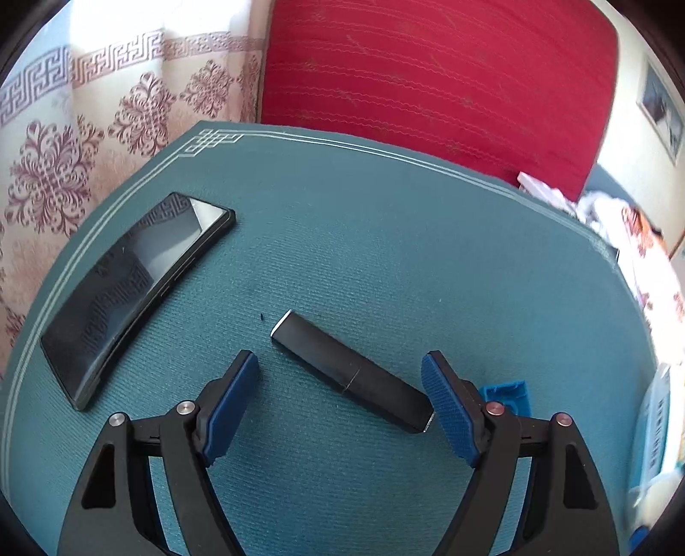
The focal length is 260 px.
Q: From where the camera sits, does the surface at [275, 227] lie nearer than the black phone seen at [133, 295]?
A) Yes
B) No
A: B
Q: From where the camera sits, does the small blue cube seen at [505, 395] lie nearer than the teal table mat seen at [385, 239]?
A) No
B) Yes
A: B
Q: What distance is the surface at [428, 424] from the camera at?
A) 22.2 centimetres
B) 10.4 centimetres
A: B
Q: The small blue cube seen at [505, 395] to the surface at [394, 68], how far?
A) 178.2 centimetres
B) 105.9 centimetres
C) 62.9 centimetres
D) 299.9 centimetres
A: B
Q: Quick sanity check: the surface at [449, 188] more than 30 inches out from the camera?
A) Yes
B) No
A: B
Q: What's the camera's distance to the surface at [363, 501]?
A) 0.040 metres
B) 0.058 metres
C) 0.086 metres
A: C
